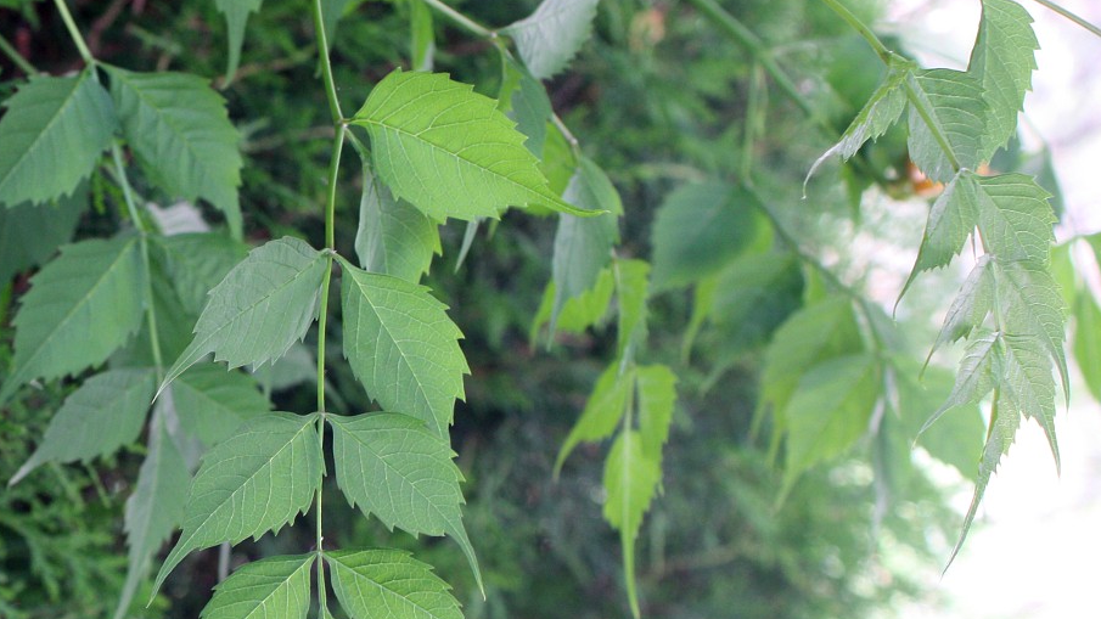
Query: From where this photo was taken, how far away is the point at 836,327? Measure in cm. Just the number.
Result: 53.5
Query: The overlapping leaf at 451,151 to the point at 391,305, how far? Measure in cm. Just the number.
Result: 3.8
Query: Which is the closer of the two, the point at 391,305 or the point at 784,363?
Result: point at 391,305
Query: Give the 3D distance separating the point at 784,363 and the point at 836,327. Measure in cm. Just the number.
Result: 2.1
Query: How far does the overlapping leaf at 451,151 lie from the point of view of this shot? Measure in cm. Just the number.
Result: 36.8
Query: For this image, determine the depth of the point at 394,483. Measure in cm. Just the number.
Result: 35.1
